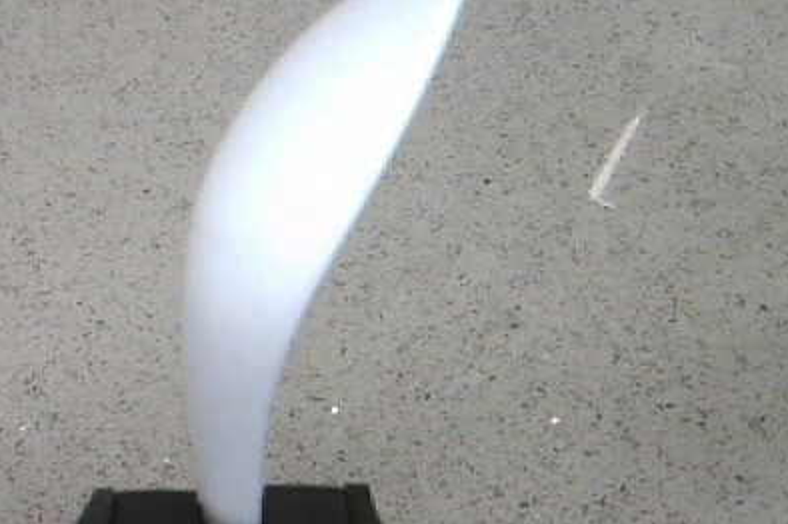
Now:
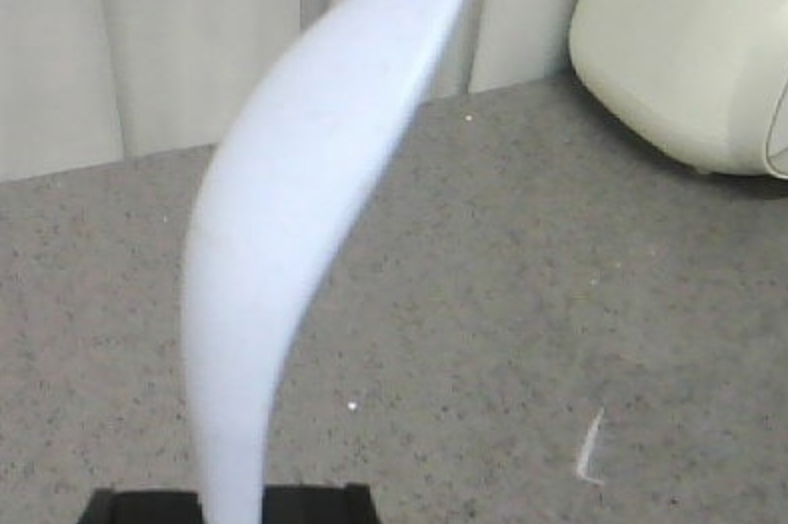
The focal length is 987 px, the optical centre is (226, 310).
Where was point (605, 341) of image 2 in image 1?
[693, 83]
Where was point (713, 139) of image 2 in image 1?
out of view
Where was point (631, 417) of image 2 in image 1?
[718, 190]
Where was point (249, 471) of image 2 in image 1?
moved
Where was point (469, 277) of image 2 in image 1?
out of view
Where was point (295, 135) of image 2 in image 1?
moved
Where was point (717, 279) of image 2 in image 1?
out of view
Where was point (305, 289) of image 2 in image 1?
moved
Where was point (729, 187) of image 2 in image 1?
out of view
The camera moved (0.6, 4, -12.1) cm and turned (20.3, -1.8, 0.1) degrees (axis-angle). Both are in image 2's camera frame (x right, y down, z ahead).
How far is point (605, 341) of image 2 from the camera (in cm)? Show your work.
In image 1: (693, 83)
Lens distortion: small
Without the rotation = (693, 83) rotated by (-20.3, 1.8, -0.1) degrees = (723, 436)
Disparity in x = 723 - 605 = 118 px
Pixels from centre = 723 - 226 = 497 px
Depth = (focal length * move right - pixels from centre * move ahead) / disparity = (987 * 0.6 - 497 * (-12.1)) / 118 = (592.2 - (-6013.7)) / 118 = 6605.9 / 118 = 56.0 cm
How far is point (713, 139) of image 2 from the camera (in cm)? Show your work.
In image 1: out of view, so can't triangulate
Depth by eye ≈ 61.7 cm
